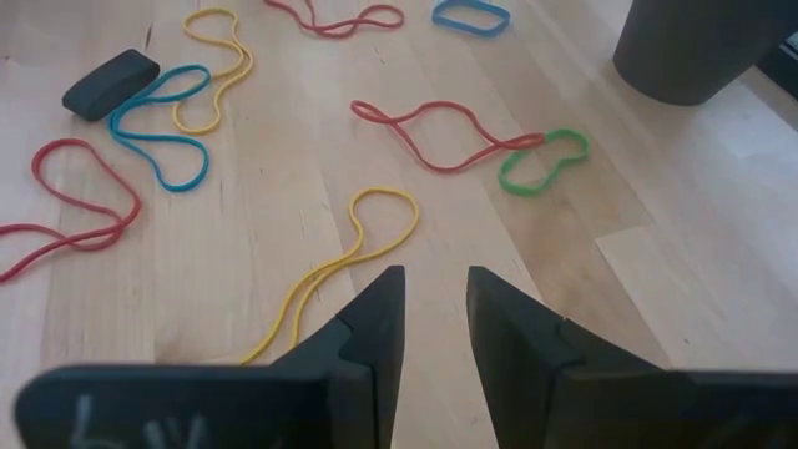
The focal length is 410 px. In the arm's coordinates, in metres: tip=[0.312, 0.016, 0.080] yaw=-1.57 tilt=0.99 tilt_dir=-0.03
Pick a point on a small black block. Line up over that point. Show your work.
Small black block: pixel (111, 81)
Spot straight below the gripper: (410, 383)
Gap right in the image ≈ -0.188 m
Gap up in the image ≈ 0.170 m
Image right, in the arm's axes = (cos(yaw), sin(yaw)) = (cos(-1.57), sin(-1.57)) = (0.001, -1.000)
Image up, in the arm's axes = (-sin(yaw), cos(yaw)) = (1.000, 0.001)
Move = gap right × image right + gap up × image up = -0.188 × (0.001, -1.000) + 0.170 × (1.000, 0.001) = (0.170, 0.188) m
Goal = tip + move = (0.312, 0.016) + (0.170, 0.188) = (0.482, 0.204) m
Distance to move = √(0.170² + 0.188²) = 0.253 m
Lined up before the move (within 0.02 m)? 0.253 ≥ 0.02, so no
